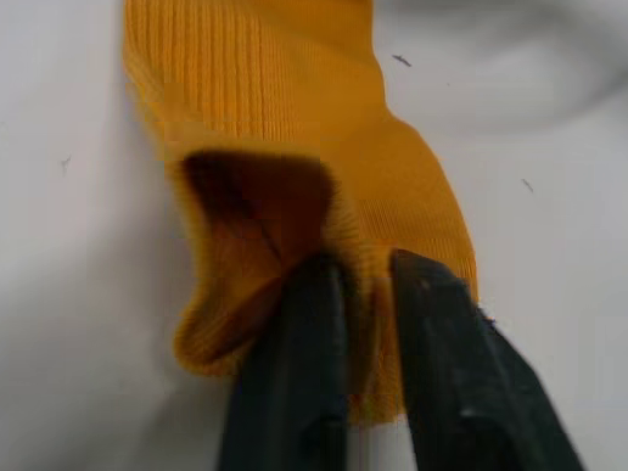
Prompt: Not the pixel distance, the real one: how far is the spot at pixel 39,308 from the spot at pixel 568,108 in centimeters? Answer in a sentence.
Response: A straight line from the spot at pixel 39,308 to the spot at pixel 568,108 would be 20.4 cm long.

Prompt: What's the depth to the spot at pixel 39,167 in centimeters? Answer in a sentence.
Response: The image puts the spot at pixel 39,167 at a depth of 10.5 cm.

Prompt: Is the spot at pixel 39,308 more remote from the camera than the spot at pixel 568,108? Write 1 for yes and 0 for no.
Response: 0

